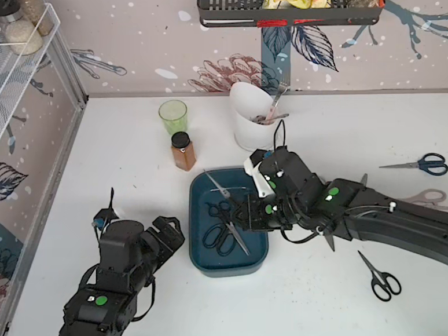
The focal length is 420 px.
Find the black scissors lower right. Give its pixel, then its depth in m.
(384, 284), 0.870 m
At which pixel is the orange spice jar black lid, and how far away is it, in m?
(184, 156), 1.028 m
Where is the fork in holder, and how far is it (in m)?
(271, 117), 1.056 m
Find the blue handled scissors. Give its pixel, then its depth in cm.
(434, 163), 107.0 cm
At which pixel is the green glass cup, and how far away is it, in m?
(175, 114), 1.107 m
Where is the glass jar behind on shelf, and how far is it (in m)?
(33, 5), 0.862 m
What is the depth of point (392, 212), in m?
0.557
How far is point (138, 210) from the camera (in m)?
1.010
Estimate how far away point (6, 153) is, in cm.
95.3
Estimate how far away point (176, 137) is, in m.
1.002
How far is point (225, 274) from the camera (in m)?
0.879
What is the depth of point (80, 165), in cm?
108.5
